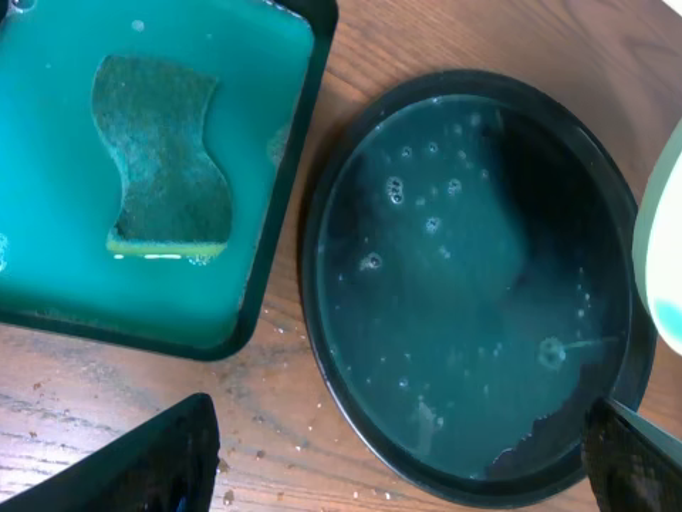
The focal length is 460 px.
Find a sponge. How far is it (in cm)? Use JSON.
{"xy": [149, 93], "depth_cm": 27.4}
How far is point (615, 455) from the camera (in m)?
0.082
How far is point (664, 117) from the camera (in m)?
0.550
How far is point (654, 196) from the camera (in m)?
0.252
